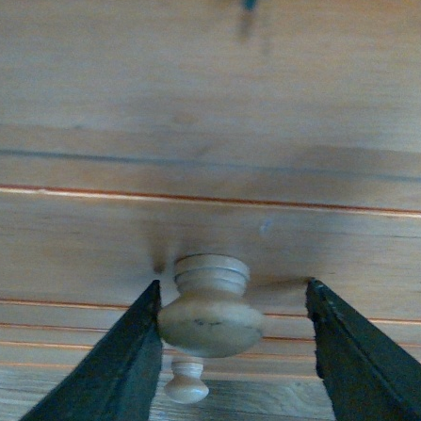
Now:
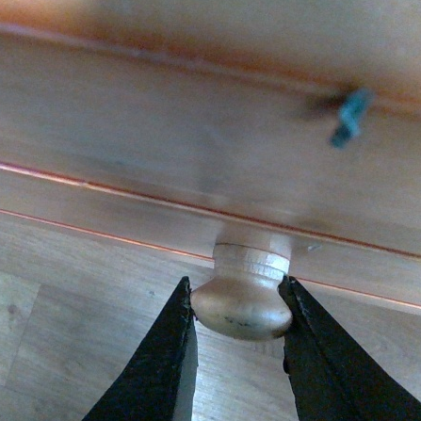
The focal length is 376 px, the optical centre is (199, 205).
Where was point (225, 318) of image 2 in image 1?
moved
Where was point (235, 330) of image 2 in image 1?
moved
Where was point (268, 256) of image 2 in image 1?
moved
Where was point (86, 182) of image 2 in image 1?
moved
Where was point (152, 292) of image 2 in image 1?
out of view
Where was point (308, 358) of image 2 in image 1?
on the gripper
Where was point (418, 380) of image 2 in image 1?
out of view
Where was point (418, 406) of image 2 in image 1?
on the gripper
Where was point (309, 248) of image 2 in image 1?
moved
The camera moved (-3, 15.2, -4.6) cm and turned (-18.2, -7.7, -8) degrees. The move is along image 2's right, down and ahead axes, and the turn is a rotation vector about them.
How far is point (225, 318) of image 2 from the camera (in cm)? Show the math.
Same point in image 1: it moved, so can't triangulate
Depth ≈ 8.1 cm
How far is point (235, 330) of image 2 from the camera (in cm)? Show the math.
Same point in image 1: it moved, so can't triangulate
Depth ≈ 8.2 cm
